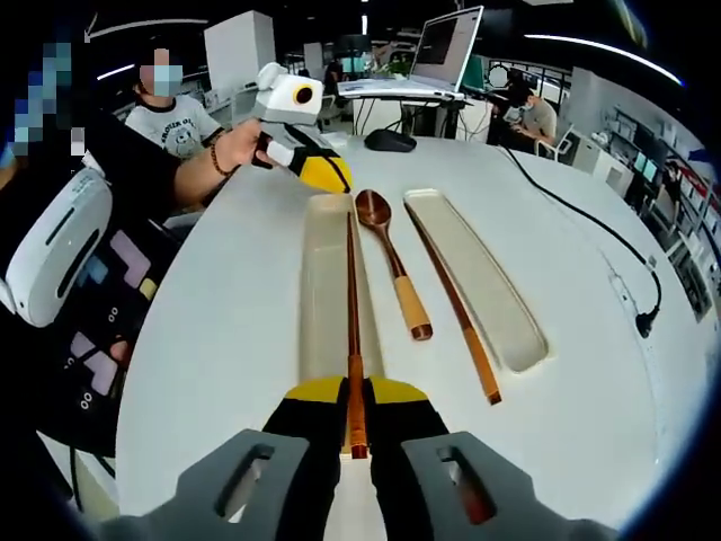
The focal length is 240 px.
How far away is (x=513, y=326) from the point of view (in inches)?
6.38

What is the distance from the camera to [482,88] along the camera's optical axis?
107.1 centimetres

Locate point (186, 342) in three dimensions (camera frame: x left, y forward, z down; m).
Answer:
(0.147, 0.158, 0.062)

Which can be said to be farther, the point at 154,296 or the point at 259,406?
the point at 154,296

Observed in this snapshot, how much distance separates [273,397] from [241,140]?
0.30 metres

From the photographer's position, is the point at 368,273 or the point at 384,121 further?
the point at 384,121

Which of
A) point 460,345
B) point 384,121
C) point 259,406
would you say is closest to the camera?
point 259,406

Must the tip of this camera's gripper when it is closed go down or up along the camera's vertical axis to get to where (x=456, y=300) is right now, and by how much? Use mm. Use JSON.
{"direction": "up", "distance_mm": 30}

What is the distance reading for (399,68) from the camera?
212.0 cm

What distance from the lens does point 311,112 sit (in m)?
0.25

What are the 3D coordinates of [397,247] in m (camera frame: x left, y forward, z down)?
(-0.038, 0.227, -0.021)

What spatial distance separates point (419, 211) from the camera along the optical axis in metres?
0.27

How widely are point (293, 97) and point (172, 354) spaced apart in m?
0.29

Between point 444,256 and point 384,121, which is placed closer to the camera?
point 444,256

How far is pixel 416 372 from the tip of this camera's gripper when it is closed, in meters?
0.04

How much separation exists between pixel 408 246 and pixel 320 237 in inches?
3.47

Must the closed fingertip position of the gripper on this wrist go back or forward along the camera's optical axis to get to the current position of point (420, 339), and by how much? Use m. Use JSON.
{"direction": "forward", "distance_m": 0.034}

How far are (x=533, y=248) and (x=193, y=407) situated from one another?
0.37m

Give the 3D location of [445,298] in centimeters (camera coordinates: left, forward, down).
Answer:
(-7.2, 18.5, 2.3)

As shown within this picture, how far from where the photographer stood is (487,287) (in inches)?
7.46

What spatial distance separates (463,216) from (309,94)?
0.24m

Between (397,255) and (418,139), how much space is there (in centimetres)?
39.5

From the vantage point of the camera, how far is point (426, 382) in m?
0.14

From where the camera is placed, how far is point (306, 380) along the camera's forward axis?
0.14m

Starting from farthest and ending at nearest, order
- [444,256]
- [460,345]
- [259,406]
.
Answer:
1. [444,256]
2. [460,345]
3. [259,406]

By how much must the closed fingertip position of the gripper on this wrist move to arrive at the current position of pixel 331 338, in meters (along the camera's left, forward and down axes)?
(0.030, 0.036, -0.006)

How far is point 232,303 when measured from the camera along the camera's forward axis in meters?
0.18
